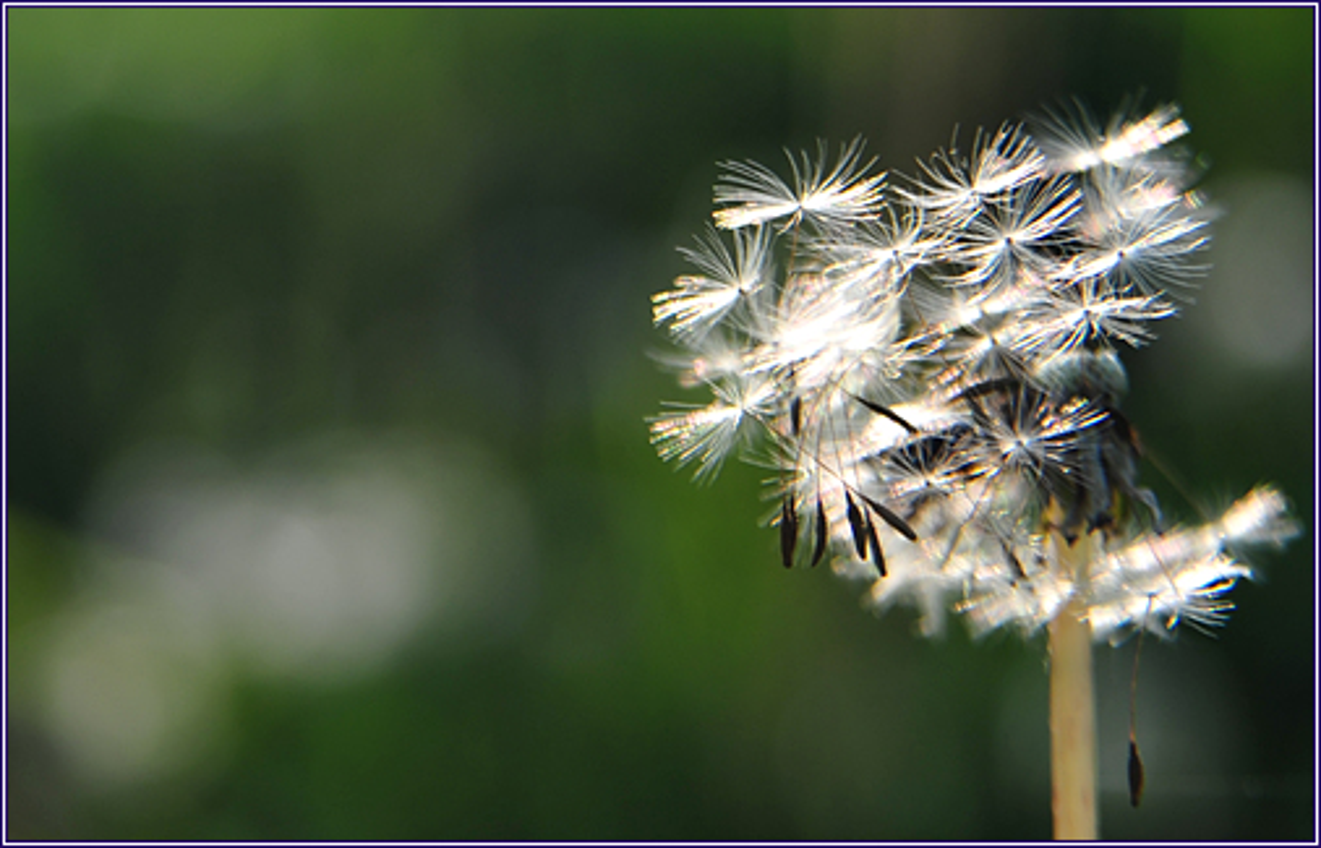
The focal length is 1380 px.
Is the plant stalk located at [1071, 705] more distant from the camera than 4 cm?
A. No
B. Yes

B.

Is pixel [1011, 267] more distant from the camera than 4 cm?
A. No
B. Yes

B.

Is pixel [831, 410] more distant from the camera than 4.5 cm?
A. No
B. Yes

B.

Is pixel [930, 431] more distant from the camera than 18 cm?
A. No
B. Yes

A.

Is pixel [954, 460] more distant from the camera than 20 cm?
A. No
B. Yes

A.

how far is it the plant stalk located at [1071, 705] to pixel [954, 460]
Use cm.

1.7 cm.

